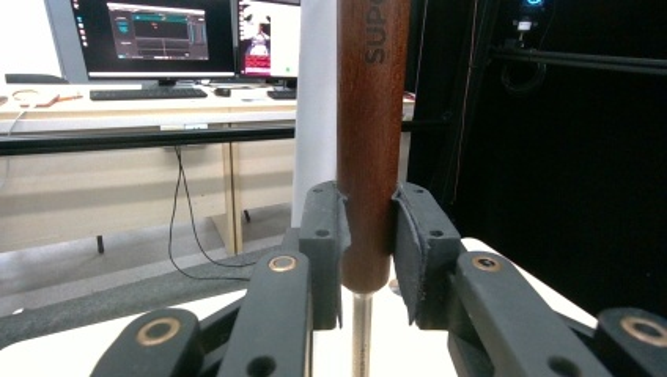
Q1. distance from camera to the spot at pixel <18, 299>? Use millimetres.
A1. 1316 millimetres.

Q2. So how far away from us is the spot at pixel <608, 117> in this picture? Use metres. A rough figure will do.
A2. 1.07 metres.

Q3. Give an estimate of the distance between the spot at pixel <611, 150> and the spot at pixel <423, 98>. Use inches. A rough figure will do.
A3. 26 inches.

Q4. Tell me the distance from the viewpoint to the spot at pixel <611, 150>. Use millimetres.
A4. 1073 millimetres.

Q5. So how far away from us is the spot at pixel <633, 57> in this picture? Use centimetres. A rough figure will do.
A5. 97 centimetres.

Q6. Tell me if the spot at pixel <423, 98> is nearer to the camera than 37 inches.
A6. No.

